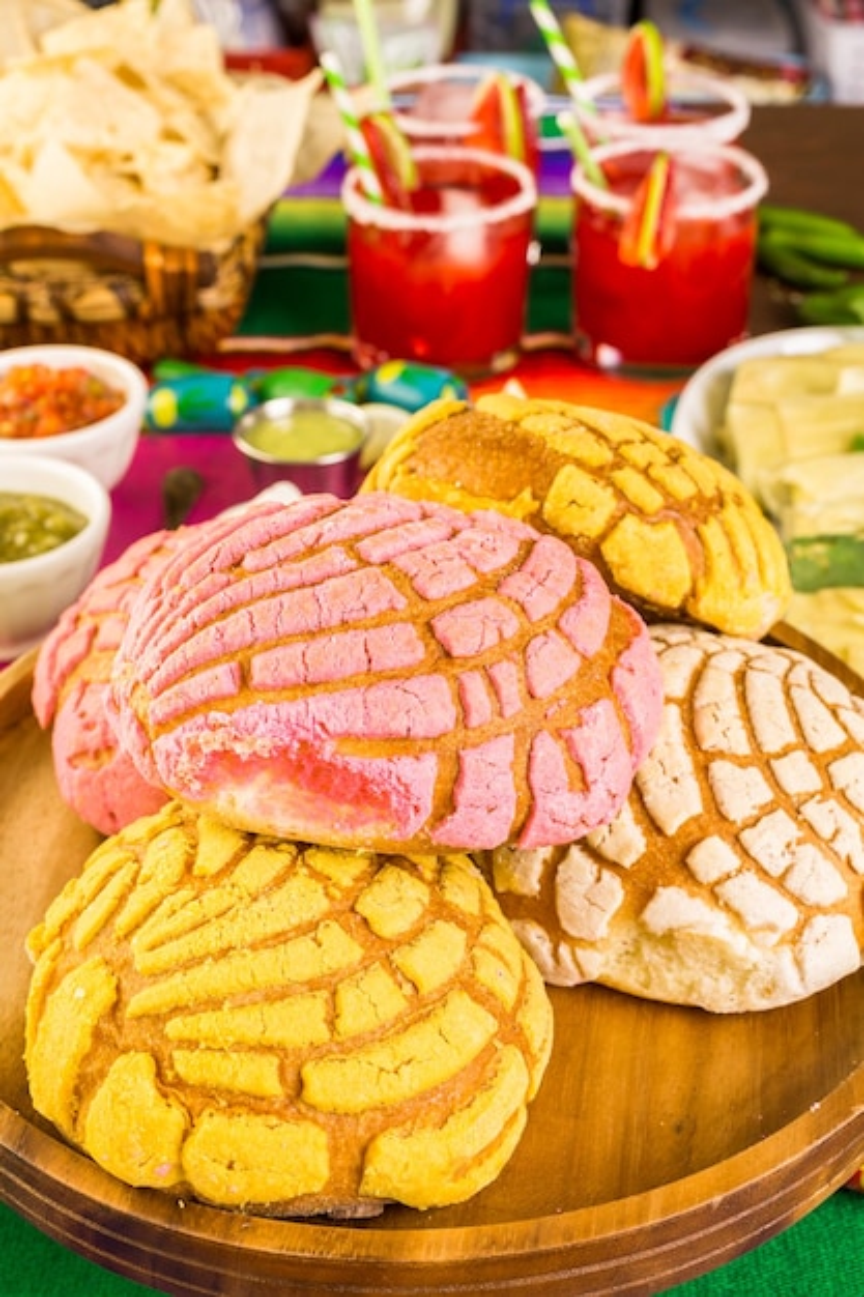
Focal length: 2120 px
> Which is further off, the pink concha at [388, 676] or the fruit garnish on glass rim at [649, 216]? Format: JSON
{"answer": "fruit garnish on glass rim"}
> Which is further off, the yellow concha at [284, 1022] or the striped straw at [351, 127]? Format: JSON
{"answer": "striped straw"}
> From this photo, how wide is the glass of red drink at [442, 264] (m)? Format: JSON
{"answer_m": 0.090}
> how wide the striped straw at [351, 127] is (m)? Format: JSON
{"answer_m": 0.006}
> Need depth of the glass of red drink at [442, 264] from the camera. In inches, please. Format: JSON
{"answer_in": 33.7}
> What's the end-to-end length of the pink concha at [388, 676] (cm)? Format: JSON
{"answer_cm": 13.6}
